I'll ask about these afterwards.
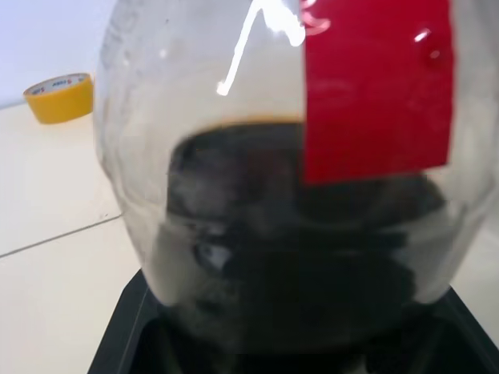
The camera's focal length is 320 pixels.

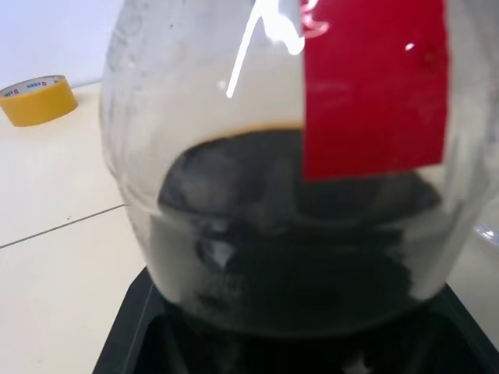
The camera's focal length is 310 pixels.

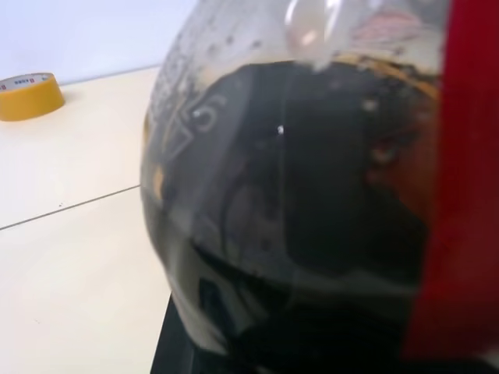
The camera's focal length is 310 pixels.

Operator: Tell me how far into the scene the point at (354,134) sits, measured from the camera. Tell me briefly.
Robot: 10.4 centimeters, roughly.
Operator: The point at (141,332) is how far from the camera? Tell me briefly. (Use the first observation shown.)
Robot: 6.2 centimeters from the camera.
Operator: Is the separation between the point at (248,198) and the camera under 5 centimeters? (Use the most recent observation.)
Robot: no
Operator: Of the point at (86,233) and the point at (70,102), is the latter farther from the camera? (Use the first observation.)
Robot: yes
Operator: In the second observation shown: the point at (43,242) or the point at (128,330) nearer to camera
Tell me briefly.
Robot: Pretty sure it's the point at (128,330).
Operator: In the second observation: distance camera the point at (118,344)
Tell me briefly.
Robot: The camera is 6.0 centimeters from the point at (118,344).
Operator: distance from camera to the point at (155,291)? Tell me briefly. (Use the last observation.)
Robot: Somewhere near 19.1 centimeters.
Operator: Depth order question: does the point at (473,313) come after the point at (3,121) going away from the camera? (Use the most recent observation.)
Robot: no
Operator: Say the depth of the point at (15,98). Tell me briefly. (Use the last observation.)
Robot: About 44.1 centimeters from the camera.
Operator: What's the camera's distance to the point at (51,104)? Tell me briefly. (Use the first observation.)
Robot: 44.5 centimeters.
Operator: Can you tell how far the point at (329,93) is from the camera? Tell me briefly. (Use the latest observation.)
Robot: Approximately 12.0 centimeters.
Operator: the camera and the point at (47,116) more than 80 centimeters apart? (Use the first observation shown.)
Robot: no
